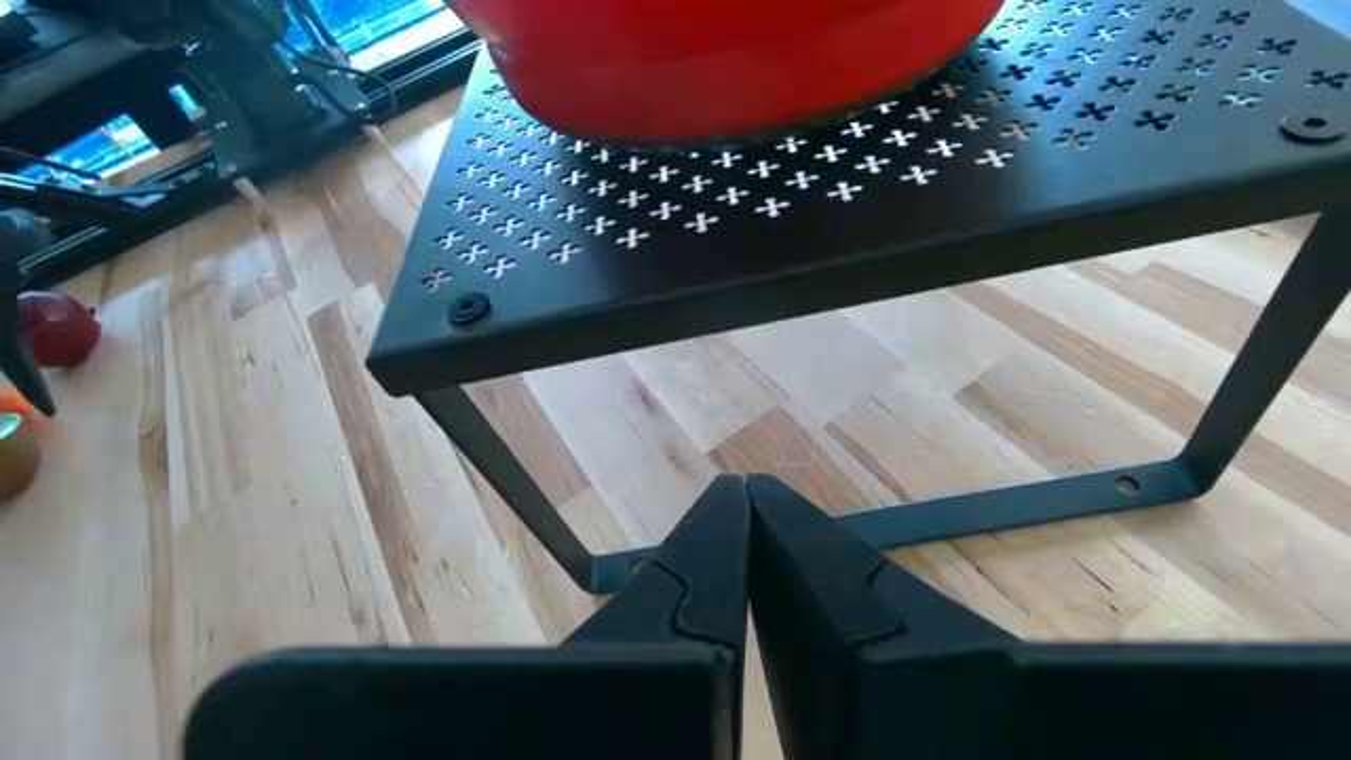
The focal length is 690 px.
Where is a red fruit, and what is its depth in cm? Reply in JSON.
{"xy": [51, 328], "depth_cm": 41.7}
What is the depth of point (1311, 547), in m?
0.204
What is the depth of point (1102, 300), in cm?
28.2
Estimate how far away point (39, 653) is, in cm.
28.9
